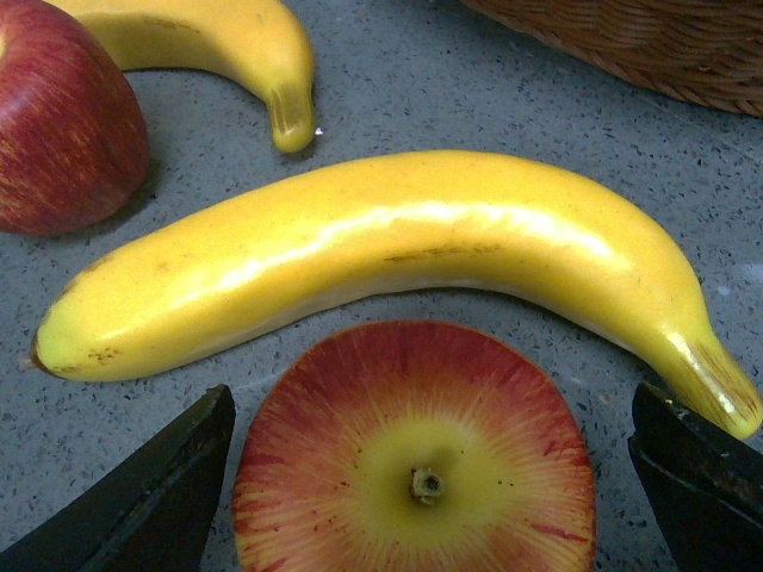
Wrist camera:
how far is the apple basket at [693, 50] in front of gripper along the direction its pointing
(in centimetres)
11 cm.

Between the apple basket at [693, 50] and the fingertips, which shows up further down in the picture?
The fingertips.

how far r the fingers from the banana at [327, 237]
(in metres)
0.05 m.

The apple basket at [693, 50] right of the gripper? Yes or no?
Yes.

